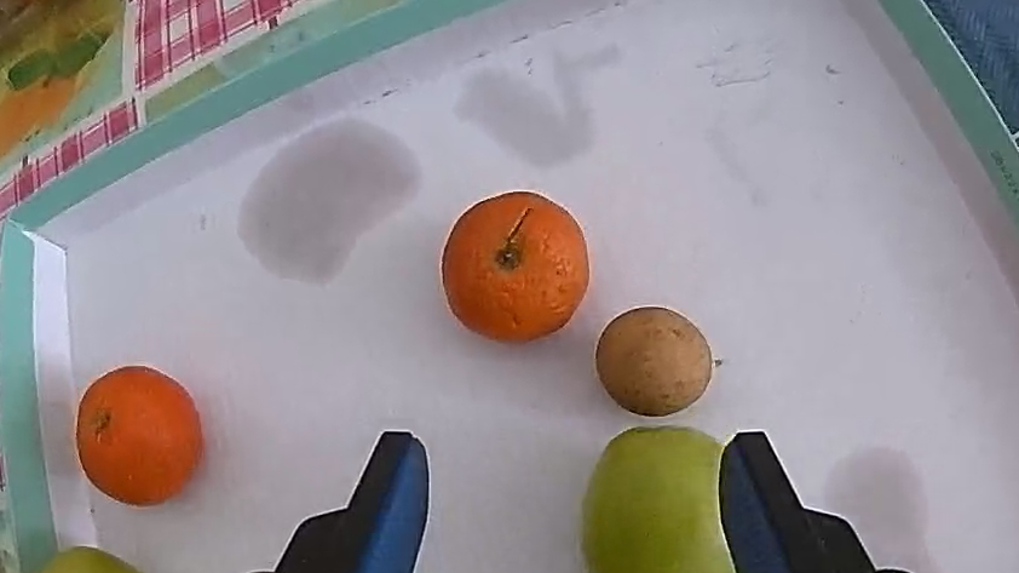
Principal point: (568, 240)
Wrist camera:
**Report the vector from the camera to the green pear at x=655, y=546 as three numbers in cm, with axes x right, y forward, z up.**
1.8, 14.2, -5.8

